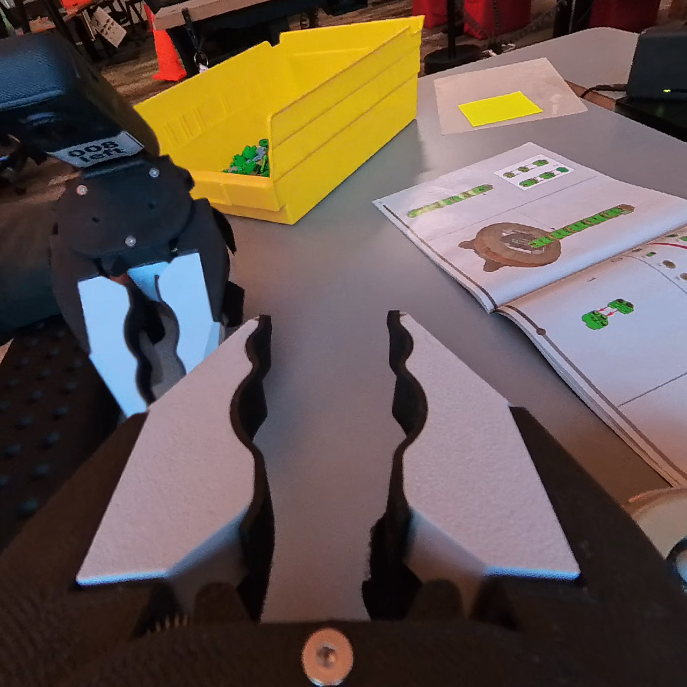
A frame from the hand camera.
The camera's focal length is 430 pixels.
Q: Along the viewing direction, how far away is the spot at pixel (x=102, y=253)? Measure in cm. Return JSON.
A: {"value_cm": 23.1}
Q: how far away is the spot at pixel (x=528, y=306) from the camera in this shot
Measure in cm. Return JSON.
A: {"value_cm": 26.5}
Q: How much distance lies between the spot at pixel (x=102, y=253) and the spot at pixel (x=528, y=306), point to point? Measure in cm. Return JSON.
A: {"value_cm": 24.5}
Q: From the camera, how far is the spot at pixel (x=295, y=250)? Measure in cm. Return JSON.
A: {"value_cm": 39.1}
